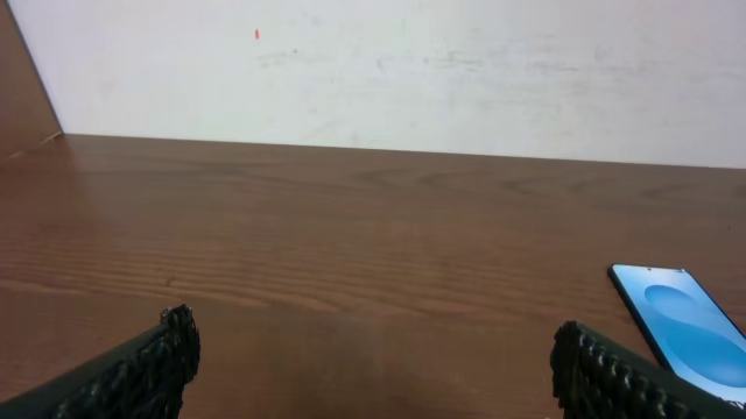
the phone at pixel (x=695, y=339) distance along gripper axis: 0.15 m
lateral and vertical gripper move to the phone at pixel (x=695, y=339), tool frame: Right: 0.25 m and down: 0.15 m
